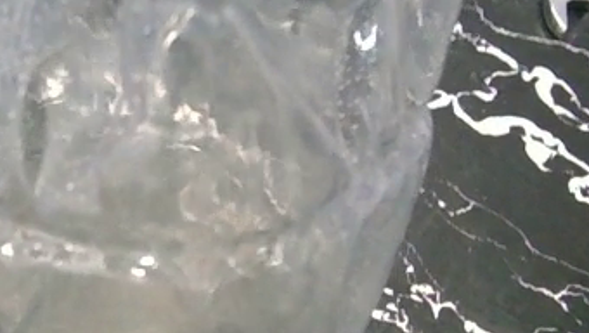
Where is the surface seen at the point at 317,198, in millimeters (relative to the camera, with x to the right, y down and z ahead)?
(2, 3, 59)

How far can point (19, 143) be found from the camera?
0.170ft

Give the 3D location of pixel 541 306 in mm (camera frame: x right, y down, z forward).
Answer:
(125, 74, 422)

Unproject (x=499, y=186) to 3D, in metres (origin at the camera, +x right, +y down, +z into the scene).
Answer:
(0.110, 0.013, 0.452)

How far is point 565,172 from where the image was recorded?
466 millimetres

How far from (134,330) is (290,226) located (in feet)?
0.05

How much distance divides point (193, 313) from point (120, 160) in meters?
0.01

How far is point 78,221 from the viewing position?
0.05m

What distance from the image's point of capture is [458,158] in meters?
0.46

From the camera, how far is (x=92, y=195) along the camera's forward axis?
0.171ft

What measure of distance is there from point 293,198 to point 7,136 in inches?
0.86

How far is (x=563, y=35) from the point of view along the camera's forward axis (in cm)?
51.6

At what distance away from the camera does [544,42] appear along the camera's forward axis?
1.675 feet

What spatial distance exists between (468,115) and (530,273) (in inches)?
3.89

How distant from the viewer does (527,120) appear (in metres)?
0.48

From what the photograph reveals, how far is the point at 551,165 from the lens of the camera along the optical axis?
0.47 meters

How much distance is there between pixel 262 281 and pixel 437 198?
1.286 ft
